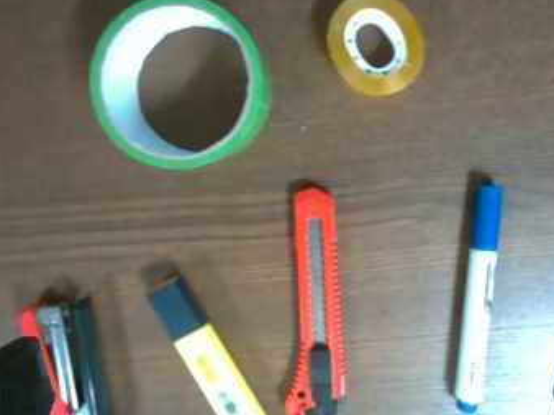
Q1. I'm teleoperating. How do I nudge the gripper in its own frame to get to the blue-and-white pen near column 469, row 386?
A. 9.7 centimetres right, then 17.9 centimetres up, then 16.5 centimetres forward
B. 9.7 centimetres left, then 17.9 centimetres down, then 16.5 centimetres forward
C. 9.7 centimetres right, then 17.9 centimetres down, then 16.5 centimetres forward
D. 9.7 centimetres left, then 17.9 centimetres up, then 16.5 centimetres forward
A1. C.

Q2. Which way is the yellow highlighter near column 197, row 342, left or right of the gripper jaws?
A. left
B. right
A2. A.

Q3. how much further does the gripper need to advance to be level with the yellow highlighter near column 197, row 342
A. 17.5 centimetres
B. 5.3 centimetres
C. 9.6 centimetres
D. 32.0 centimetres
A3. A.

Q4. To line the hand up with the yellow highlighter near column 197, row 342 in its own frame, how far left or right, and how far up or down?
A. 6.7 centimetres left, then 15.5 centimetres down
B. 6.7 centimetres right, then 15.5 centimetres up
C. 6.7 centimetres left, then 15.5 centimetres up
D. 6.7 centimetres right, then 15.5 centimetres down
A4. A.

